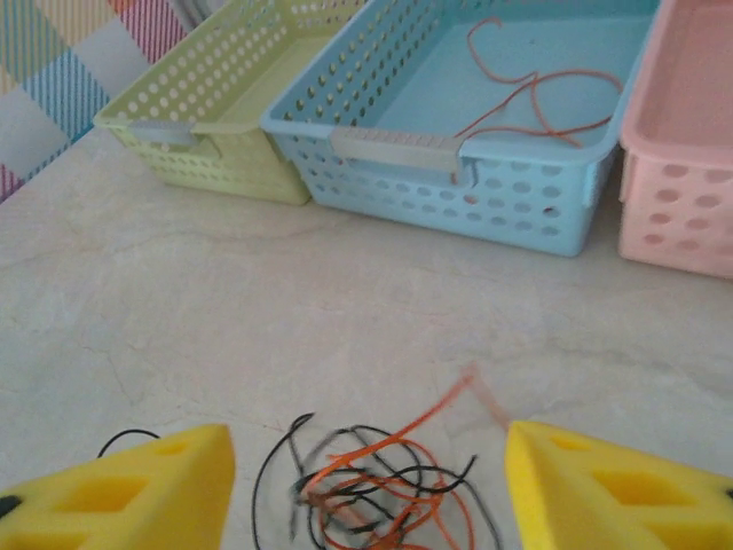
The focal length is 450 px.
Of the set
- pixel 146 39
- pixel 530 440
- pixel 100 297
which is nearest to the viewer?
pixel 530 440

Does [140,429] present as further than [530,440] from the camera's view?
Yes

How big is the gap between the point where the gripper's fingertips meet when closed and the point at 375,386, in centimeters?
15.6

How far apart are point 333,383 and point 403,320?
55 millimetres

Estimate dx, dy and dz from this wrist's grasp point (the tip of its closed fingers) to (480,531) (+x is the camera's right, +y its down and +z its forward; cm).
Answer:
(4.9, 7.3, 9.8)

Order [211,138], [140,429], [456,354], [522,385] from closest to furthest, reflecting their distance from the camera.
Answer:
1. [522,385]
2. [456,354]
3. [140,429]
4. [211,138]

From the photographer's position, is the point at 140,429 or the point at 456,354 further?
the point at 140,429

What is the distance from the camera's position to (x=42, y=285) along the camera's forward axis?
411 millimetres

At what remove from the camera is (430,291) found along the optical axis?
0.899ft

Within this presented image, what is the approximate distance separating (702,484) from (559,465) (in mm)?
19

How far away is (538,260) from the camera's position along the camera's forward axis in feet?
0.865

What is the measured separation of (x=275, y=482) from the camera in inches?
9.10

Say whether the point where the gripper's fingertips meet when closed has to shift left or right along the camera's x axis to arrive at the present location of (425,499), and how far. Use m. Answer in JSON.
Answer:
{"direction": "right", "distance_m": 0.028}

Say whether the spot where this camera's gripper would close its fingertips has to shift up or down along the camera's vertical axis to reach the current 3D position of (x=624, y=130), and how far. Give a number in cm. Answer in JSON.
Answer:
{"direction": "up", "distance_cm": 9.7}

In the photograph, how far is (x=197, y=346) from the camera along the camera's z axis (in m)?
0.306

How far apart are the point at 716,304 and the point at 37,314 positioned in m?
0.485

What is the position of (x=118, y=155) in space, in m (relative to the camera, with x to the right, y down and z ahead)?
(-0.289, -0.145, 0.533)

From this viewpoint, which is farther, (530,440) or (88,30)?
(88,30)

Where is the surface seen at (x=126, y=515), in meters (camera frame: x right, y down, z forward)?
(-0.031, 0.032, 0.059)

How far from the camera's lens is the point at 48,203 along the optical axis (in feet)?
1.681

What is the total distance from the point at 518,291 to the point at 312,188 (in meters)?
0.164

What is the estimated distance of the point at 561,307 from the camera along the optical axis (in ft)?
0.791

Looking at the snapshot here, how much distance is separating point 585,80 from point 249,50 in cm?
36.3

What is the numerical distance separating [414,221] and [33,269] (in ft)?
1.242

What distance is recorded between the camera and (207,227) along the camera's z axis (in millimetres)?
386

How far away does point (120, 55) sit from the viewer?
67.2 centimetres

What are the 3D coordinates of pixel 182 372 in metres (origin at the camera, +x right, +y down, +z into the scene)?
(-0.117, 0.063, 0.295)
